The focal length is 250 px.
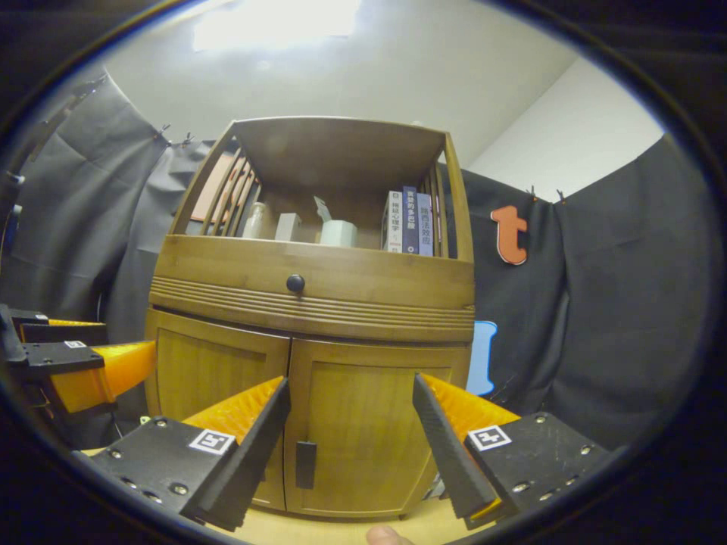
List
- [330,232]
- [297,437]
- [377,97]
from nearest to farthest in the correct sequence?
[297,437], [330,232], [377,97]

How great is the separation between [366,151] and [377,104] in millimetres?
2104

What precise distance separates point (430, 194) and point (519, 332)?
2.124 feet

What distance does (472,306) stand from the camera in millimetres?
336

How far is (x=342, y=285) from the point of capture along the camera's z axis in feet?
1.050

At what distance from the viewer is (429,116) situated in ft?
6.916

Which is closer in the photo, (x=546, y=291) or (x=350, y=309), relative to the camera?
(x=350, y=309)

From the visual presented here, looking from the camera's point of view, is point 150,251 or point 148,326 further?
point 150,251

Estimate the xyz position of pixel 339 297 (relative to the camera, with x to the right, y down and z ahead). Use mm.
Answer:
(-31, 38, 313)

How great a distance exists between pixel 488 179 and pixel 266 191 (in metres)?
0.959

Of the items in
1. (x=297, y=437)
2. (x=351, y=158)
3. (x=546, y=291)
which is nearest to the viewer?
(x=297, y=437)

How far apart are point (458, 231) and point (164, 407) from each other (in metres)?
0.623

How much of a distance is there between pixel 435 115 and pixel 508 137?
0.914 m

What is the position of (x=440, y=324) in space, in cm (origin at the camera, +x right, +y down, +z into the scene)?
(10.7, 8.1, 31.8)

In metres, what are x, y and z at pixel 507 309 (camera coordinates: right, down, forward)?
(0.535, 0.149, 0.775)

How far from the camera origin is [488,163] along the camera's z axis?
2.334 metres

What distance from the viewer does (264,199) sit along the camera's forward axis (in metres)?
0.701

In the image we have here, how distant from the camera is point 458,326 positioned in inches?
12.61

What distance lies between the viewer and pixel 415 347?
312 mm

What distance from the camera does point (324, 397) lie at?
11.07 inches

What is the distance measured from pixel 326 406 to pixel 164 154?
3.940 feet

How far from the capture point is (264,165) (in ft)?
2.090

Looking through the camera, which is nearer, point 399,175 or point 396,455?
point 396,455
